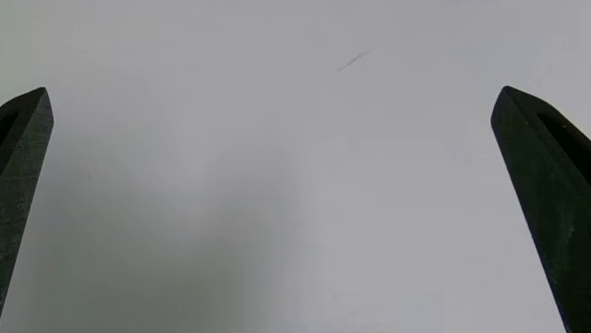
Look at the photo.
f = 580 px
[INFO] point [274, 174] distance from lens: 289 mm
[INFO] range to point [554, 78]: 317 mm
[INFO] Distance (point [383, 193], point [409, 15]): 100 mm
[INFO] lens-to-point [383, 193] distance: 292 mm
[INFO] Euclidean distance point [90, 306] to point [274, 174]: 107 mm
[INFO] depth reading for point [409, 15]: 320 mm
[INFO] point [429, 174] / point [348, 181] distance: 40 mm
